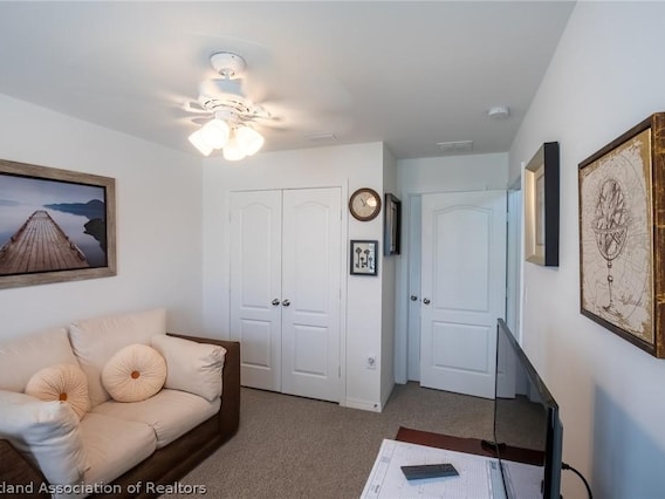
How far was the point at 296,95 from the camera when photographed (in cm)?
209

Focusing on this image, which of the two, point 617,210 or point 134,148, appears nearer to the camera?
point 617,210

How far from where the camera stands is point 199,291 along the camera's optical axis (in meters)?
3.76

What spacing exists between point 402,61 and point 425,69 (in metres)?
0.16

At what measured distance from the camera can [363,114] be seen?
7.91ft

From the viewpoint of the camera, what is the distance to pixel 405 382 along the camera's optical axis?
3797 millimetres

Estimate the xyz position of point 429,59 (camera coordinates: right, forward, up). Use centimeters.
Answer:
(46, 167, 91)

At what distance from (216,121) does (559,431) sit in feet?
6.08

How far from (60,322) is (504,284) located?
12.1 feet

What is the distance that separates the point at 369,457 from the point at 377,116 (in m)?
2.38

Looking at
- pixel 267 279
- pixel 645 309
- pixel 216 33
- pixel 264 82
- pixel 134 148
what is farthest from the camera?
pixel 267 279

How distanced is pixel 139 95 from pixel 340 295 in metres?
2.17

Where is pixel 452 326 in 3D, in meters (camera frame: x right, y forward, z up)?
(1.22, 3.58, -0.78)

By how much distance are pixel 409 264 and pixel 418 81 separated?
2186 mm

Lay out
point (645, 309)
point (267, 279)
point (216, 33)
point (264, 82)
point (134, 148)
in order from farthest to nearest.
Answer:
point (267, 279) > point (134, 148) > point (264, 82) > point (216, 33) > point (645, 309)

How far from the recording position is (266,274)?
355cm

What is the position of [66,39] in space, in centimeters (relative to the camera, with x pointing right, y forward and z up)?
(-117, 154, 92)

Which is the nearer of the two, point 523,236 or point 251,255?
point 523,236

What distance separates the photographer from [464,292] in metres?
3.53

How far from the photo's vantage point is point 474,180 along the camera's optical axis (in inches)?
138

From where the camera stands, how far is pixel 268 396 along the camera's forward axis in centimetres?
345

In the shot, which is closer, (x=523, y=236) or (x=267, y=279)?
(x=523, y=236)

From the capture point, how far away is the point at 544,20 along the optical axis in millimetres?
1370
